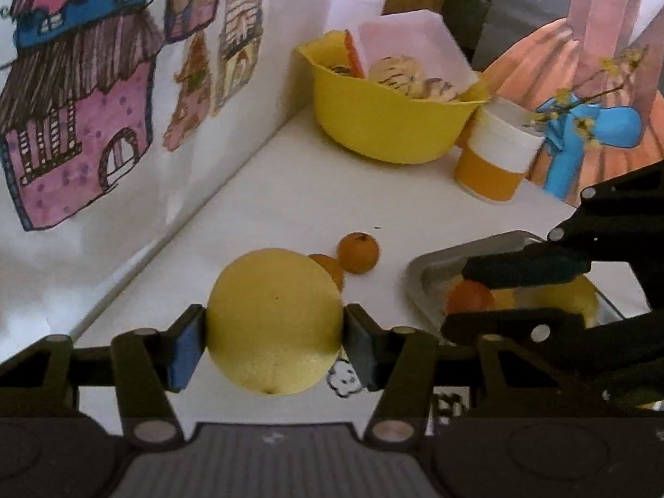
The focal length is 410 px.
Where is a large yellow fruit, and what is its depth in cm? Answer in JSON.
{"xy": [275, 313], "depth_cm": 13.4}
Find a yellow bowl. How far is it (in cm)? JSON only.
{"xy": [375, 121], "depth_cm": 36.6}
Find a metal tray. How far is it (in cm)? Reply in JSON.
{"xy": [429, 274], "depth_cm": 27.2}
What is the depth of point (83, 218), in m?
0.150
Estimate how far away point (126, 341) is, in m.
0.099
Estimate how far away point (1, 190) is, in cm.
10.7
